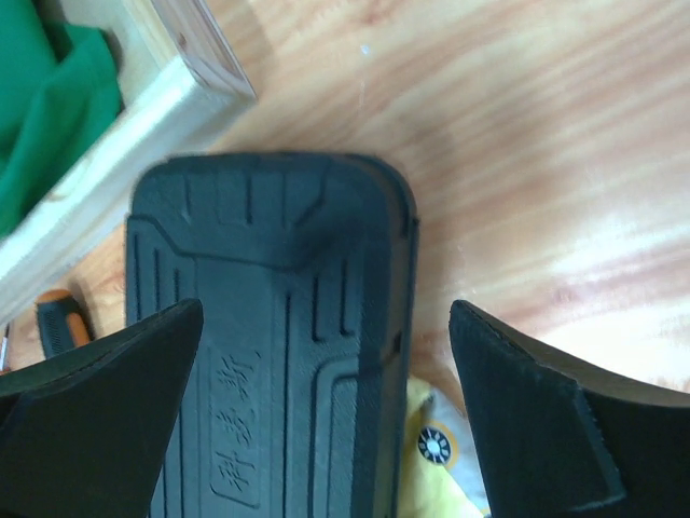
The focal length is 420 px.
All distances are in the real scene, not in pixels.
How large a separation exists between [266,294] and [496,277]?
0.112 metres

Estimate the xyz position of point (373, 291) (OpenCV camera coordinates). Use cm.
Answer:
(1.2, 1.4, 16.0)

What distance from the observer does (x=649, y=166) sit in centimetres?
17.5

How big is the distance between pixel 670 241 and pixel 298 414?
17.5 cm

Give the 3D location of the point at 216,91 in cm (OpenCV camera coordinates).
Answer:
(-6.1, -8.0, 20.3)

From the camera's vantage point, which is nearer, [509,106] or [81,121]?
[509,106]

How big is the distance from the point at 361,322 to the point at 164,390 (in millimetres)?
73

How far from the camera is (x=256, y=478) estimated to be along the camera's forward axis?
19.4 cm

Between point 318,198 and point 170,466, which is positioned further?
point 170,466

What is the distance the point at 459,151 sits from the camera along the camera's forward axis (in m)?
0.203

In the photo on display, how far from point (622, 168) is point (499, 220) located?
54 mm

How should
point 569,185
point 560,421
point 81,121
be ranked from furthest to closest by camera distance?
point 81,121 > point 569,185 > point 560,421

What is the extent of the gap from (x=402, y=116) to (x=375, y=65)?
0.029 meters

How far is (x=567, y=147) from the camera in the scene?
18.5 cm

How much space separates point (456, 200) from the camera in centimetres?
20.7

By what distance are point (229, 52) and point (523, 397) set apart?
0.228m

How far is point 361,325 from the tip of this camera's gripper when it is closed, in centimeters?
2.0

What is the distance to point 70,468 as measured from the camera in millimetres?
79

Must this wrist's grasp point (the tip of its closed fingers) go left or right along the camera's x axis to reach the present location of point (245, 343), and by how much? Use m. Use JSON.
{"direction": "left", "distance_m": 0.036}

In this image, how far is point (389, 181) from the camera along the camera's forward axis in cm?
16.1

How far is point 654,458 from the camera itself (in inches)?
2.16

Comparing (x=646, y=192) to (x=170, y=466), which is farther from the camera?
(x=170, y=466)

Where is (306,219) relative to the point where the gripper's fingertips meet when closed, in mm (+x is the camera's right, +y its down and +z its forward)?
(-7, -34, 15)

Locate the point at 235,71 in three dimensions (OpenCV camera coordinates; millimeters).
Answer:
(-58, -101, 227)

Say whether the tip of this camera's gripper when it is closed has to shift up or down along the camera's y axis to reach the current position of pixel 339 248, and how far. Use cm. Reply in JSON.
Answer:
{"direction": "up", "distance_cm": 2.2}

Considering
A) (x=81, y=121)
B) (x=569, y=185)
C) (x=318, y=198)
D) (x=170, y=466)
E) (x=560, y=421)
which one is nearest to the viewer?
(x=560, y=421)

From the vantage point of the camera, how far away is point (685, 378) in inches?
7.18
